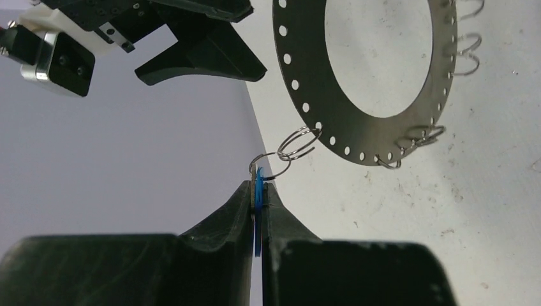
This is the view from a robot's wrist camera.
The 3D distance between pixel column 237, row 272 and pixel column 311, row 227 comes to 56.9 cm.
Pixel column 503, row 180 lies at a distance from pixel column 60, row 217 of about 75.5 cm.
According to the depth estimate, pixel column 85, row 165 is 63.3 cm from the camera.
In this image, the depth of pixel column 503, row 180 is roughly 26.0 cm.
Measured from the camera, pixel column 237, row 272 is 7.4 cm away.
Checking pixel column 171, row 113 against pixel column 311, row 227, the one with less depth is pixel column 311, row 227.
